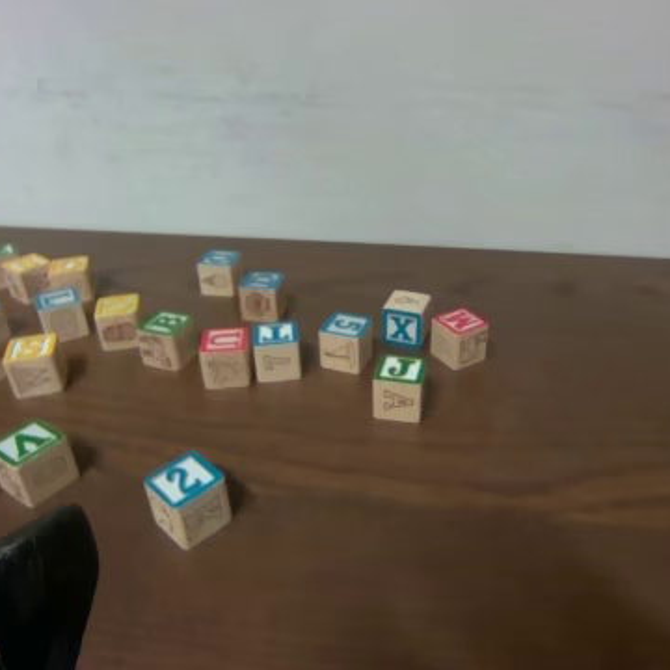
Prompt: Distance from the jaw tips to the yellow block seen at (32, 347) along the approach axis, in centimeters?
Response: roughly 28.4 centimeters

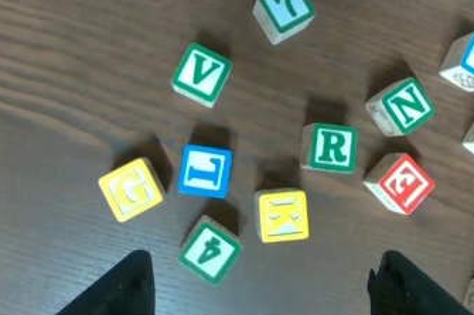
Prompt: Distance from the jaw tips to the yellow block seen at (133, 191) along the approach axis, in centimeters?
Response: roughly 16.1 centimeters

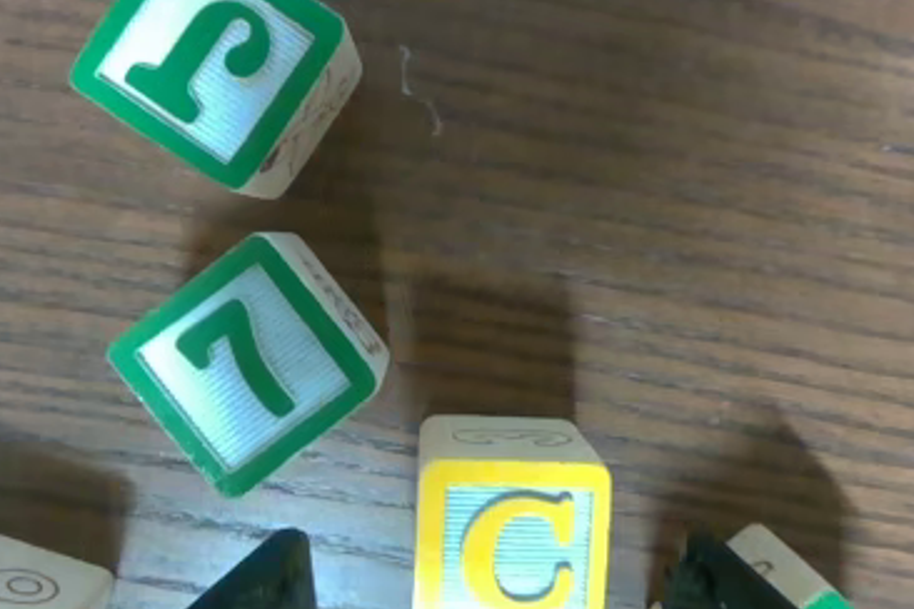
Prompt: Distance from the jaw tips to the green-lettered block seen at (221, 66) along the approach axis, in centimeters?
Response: roughly 4.8 centimeters

